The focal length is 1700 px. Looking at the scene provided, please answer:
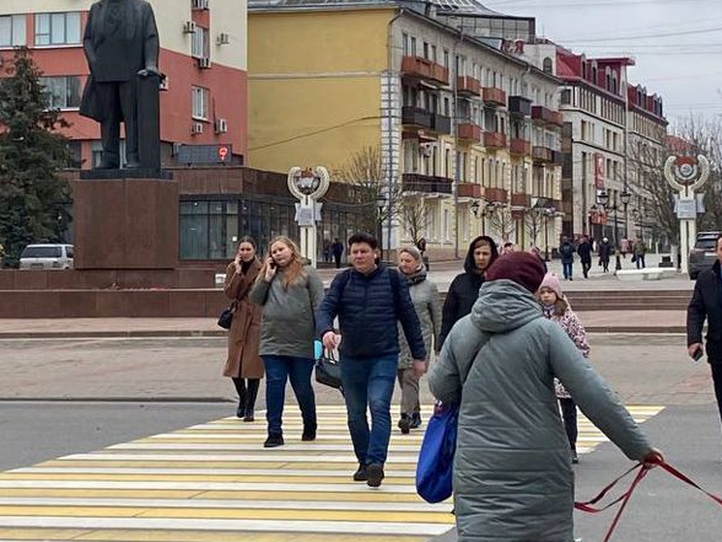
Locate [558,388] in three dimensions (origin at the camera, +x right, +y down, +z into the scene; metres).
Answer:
(1.48, 0.89, 12.98)

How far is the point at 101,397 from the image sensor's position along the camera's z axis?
20.7 m

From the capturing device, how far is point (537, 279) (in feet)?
22.5

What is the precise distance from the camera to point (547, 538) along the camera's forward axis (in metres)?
6.67

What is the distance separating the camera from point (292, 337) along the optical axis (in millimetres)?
14202

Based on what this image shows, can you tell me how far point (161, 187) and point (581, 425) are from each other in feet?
56.9

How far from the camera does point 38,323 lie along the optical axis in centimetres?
3525

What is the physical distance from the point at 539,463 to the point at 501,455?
15 centimetres

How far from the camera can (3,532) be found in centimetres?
1045

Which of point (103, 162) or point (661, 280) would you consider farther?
point (661, 280)

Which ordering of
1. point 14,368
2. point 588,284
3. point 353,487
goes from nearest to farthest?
point 353,487 < point 14,368 < point 588,284

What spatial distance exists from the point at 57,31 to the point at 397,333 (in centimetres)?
6707

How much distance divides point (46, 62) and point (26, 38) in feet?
4.55

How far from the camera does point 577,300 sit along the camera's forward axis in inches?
1583

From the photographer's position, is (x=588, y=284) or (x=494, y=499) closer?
(x=494, y=499)

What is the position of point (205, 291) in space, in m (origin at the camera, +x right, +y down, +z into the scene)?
(-3.15, 0.43, 34.50)

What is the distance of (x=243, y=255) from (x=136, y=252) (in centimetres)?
1646

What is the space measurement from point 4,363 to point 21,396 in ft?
20.4

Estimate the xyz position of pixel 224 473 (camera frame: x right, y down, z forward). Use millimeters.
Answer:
(-1064, 1575, 13226)

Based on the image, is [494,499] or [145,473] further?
[145,473]

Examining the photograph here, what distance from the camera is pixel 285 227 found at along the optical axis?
76.6 m

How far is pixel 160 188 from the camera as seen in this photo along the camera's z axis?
32785mm

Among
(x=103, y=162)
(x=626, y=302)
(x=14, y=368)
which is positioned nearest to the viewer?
(x=14, y=368)
